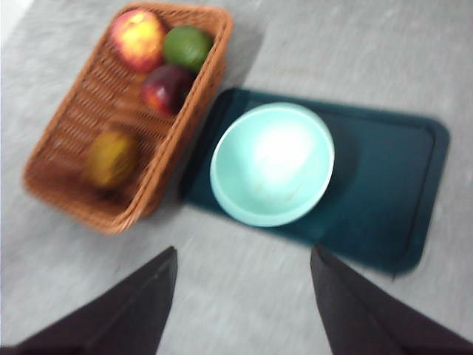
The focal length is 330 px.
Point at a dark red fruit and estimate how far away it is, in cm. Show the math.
Position in the image: (168, 88)
Opposite edges: (155, 109), (175, 66)
Size in pixels = √((175 - 155)² + (109 - 66)²) = 47 px
Real size ≈ 5.8 cm
Distance from the camera = focal length × real size / size in pixels = 330 × 5.8 / 47 = 40.7 cm
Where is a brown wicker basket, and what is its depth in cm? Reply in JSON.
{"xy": [67, 141], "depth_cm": 45.0}
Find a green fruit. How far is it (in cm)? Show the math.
Position in the image: (186, 46)
Opposite edges: (177, 64), (195, 27)
Size in pixels = √((195 - 177)² + (64 - 27)²) = 41 px
Real size ≈ 5.2 cm
Distance from the camera = focal length × real size / size in pixels = 330 × 5.2 / 41 = 41.9 cm
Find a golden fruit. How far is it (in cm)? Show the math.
Position in the image: (111, 157)
Opposite edges: (107, 188), (116, 130)
Size in pixels = √((116 - 107)² + (188 - 130)²) = 59 px
Real size ≈ 7.2 cm
Distance from the camera = focal length × real size / size in pixels = 330 × 7.2 / 59 = 40.3 cm
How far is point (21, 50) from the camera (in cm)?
63.4
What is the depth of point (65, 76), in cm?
56.3
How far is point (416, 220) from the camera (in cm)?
31.4
